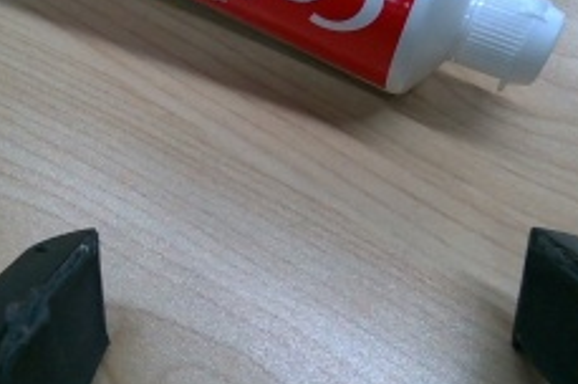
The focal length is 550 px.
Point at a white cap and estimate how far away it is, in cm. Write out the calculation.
Pixel: (511, 34)
Edge pixels: (466, 23), (550, 51)
Size in pixels = √((550 − 466)² + (51 − 23)²) = 89 px
Physical size ≈ 1.7 cm
Depth = focal length × physical size / size in pixels = 550 × 1.7 / 89 = 10.5 cm
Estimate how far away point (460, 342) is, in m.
0.104
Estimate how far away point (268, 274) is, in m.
0.111
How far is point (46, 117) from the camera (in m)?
0.131
